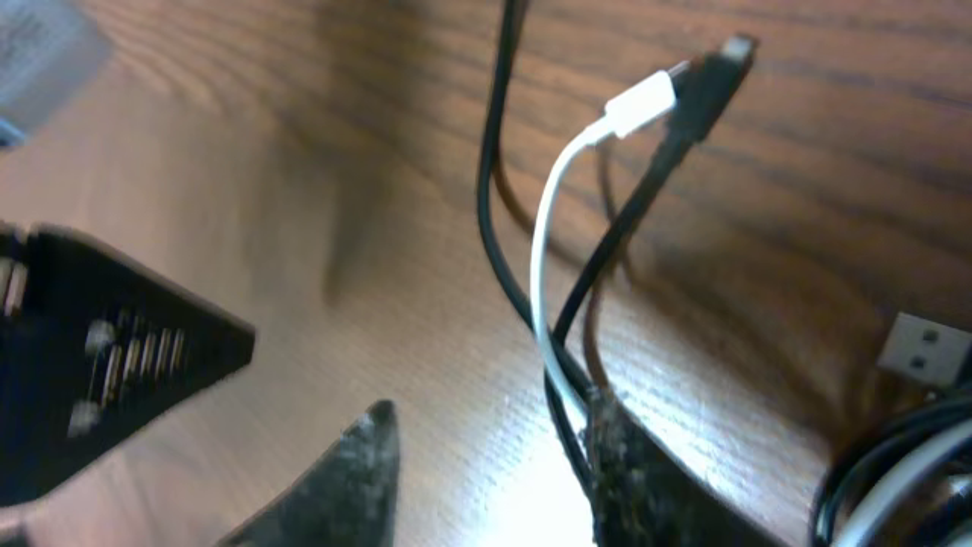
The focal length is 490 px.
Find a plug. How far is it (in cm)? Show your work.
Location: (927, 354)
Edge pixels: (919, 382), (937, 324)
Span in pixels = √((937 − 919)² + (382 − 324)²) = 61 px
True span ≈ 1.3 cm
Distance = focal length × true span / span in pixels = 490 × 1.3 / 61 = 10.4 cm
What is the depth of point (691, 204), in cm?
13.6
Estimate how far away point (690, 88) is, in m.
0.14
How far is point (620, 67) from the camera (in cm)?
14.8
